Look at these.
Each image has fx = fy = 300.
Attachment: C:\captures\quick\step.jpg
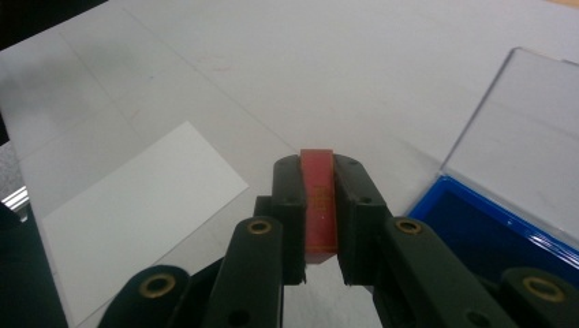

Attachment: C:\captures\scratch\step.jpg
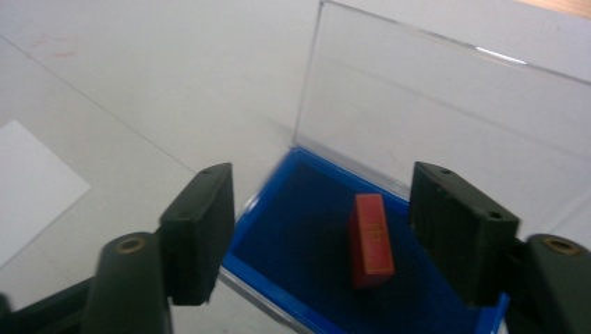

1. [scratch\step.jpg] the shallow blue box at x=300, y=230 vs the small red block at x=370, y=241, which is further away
The shallow blue box.
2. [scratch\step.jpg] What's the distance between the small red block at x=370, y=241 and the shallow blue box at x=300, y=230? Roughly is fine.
5 centimetres.
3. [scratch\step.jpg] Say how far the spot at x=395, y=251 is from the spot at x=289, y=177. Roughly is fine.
7 centimetres.
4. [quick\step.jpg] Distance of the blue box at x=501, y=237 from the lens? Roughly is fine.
17 centimetres.
